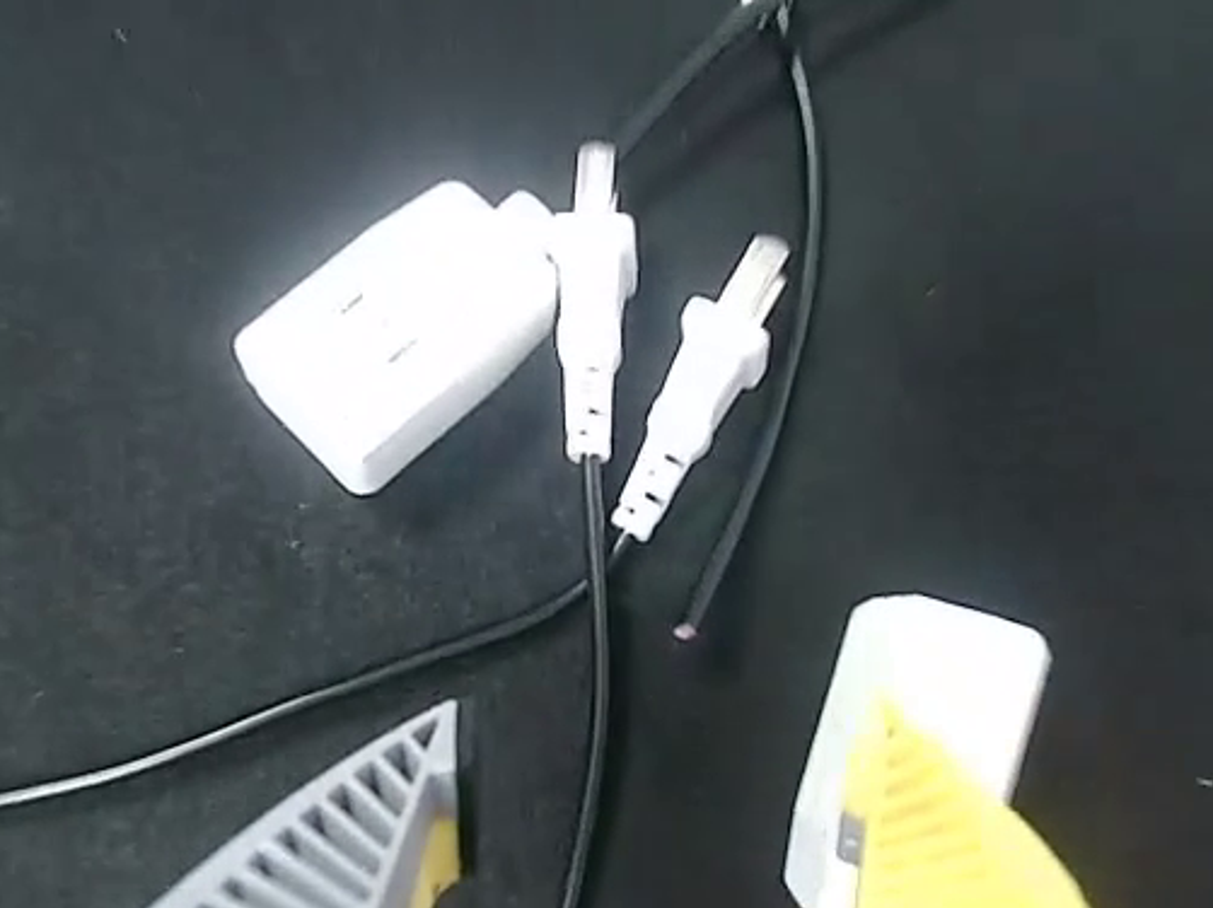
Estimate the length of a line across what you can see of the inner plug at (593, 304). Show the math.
Real size ≈ 5.3 cm
Edges: (593, 143), (593, 457)
Apparent size = 457 - 143 = 314 px
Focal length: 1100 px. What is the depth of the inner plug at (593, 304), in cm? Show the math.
Depth = focal length × real size / apparent size = 1100 × 5.3 / 314 = 18.6 cm
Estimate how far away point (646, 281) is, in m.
0.200
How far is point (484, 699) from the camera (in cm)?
18.0
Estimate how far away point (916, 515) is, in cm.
18.9
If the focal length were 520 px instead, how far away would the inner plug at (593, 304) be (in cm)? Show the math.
Depth = focal length × real size / apparent size = 520 × 5.3 / 314 = 8.8 cm
